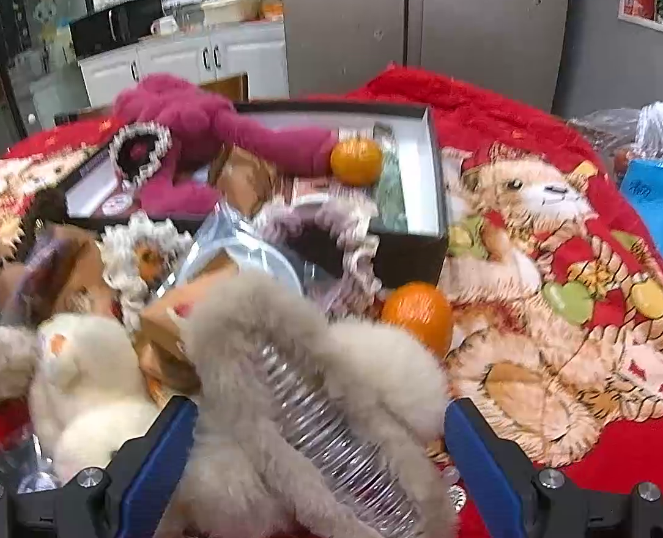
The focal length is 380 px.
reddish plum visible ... false
white plush visible ... true
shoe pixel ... not in frame
the grey furry hair clip at [303, 412] compared to the spot at [281, 84], nearer ... the grey furry hair clip at [303, 412]
